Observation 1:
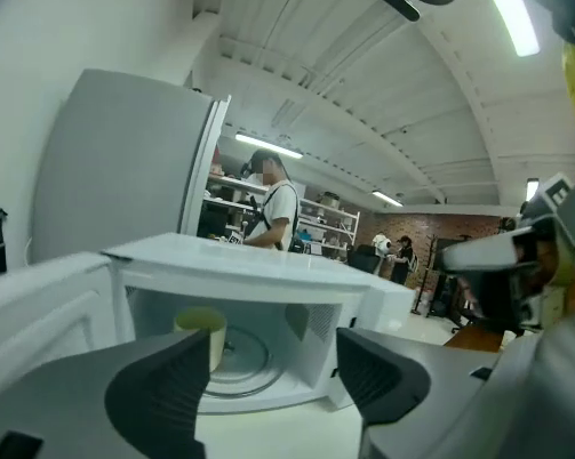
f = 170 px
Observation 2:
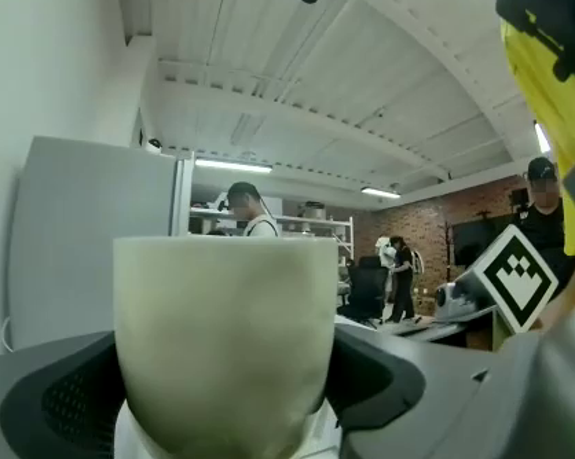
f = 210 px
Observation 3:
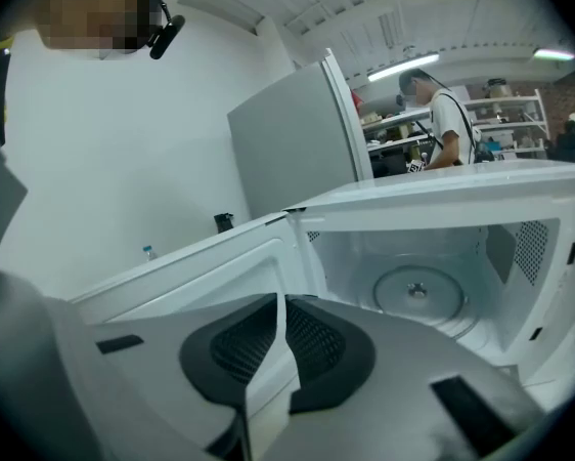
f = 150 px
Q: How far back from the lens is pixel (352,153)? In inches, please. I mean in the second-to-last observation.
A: About 146.0 in
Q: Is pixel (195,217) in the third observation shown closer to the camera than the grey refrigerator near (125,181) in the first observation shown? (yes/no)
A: No
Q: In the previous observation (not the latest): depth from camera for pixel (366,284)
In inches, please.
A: About 131.7 in
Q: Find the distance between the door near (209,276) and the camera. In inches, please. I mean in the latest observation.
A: About 4.8 in
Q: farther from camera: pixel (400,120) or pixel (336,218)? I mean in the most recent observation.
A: Pixel (400,120)
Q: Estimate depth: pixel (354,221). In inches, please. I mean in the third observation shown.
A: About 5.8 in
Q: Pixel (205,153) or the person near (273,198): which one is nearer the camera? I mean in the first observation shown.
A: Pixel (205,153)
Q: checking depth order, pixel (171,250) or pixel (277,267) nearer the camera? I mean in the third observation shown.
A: Pixel (277,267)
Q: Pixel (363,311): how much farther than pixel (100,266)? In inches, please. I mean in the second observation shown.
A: About 106.9 in
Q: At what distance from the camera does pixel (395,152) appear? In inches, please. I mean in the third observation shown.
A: About 104.2 in
